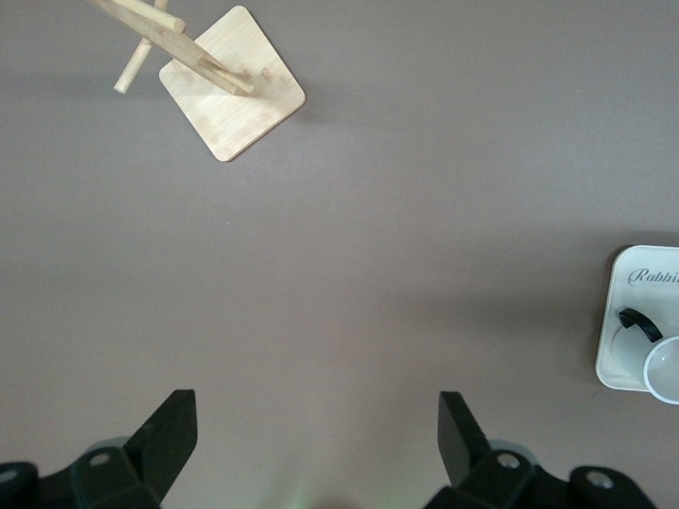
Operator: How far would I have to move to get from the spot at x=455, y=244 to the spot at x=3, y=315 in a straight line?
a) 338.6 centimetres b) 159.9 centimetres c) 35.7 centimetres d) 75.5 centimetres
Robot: d
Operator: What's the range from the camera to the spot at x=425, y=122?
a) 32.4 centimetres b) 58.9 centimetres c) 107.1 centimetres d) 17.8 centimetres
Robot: b
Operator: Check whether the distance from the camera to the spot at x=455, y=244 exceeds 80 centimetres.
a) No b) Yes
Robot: a
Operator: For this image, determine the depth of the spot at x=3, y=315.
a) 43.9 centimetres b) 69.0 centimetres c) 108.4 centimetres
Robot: b
